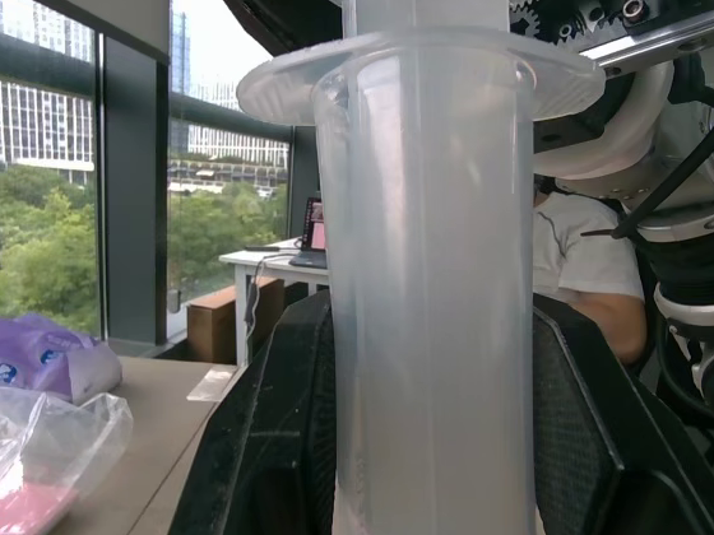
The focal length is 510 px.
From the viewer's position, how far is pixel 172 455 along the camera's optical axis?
0.40 m

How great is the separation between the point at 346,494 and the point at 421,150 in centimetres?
5.8

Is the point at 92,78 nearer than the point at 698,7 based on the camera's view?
No

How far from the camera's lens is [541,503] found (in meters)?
0.08

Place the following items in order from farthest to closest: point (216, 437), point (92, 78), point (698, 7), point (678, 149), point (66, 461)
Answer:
point (92, 78)
point (66, 461)
point (678, 149)
point (698, 7)
point (216, 437)

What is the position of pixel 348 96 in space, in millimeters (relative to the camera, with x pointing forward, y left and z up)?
(79, 1, 27)

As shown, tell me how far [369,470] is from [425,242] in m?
0.04

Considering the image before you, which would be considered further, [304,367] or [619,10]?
[619,10]

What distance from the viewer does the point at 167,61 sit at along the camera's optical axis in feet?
3.42

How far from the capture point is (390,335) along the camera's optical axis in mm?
77

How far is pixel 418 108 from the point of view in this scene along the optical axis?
0.242ft

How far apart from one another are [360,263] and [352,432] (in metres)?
0.03

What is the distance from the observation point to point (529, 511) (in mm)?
82

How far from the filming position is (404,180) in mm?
75

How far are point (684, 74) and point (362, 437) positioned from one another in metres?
0.18

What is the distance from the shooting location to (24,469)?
12.52 inches

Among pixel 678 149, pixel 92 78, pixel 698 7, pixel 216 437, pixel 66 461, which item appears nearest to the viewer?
pixel 216 437

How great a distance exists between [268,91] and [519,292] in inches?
2.10

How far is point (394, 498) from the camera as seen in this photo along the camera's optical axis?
0.263 feet

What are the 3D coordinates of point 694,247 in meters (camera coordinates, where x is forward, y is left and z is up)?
(0.232, -0.159, 0.009)

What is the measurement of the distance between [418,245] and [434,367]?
1.9cm

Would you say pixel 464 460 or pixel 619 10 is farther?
pixel 619 10

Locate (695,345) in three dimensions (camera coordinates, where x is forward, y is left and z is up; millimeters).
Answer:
(264, -182, -42)
